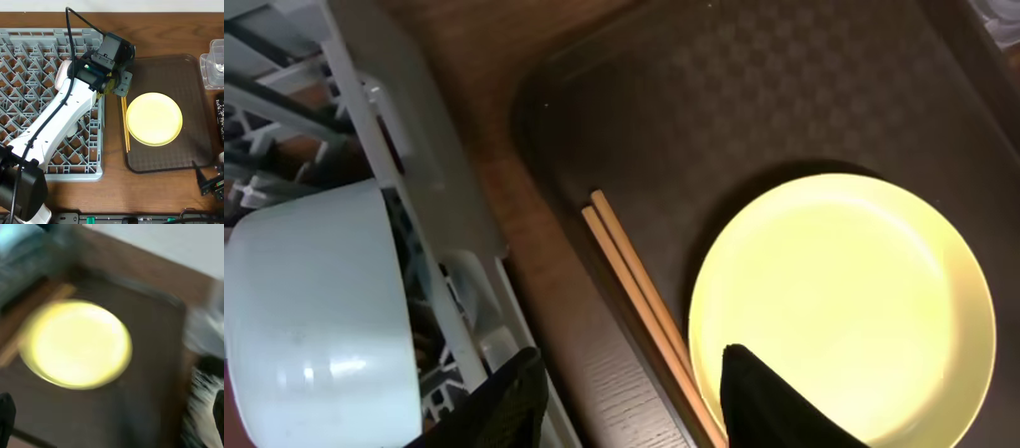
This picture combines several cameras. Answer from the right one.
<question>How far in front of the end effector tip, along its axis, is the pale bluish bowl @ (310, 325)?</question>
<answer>3.0 cm from the fingertips.</answer>
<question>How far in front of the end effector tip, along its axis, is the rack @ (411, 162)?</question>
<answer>9.8 cm from the fingertips.</answer>
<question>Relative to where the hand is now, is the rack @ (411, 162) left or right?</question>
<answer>Should be left.</answer>
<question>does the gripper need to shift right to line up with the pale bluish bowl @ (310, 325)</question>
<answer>No</answer>
